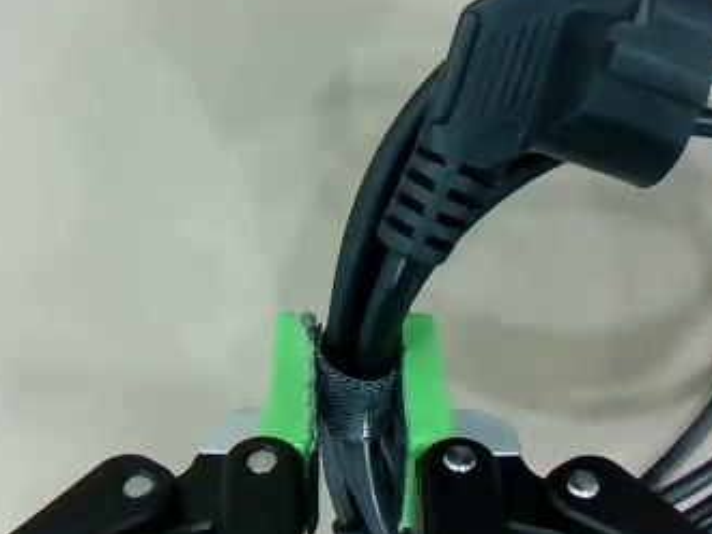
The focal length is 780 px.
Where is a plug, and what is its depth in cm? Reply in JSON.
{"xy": [588, 65], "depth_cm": 10.7}
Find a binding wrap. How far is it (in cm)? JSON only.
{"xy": [362, 412], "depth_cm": 13.8}
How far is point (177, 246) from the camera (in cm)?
20.3
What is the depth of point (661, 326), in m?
0.203
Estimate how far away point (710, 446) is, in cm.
21.5
